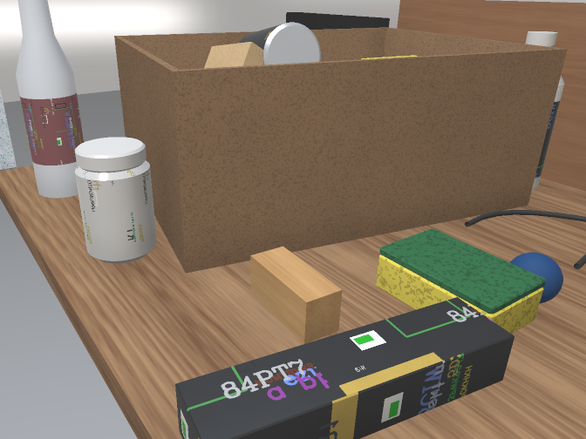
(1) The sponge at (460, 276) is how far from the camera?
Solution: 373 mm
(2) Is the jar at (116, 199) out past 980 mm from the camera? (yes/no)
Solution: No
(3) Assess if the block at (296, 293) is at a larger distance from the camera than the point at (206, 218). (yes/no)
Solution: No
(4) What depth does the camera see the box at (350, 379) at?
Solution: 272 mm
(5) Can you tell if the point at (253, 158) is more than 200 mm away from the camera? (yes/no)
Solution: Yes
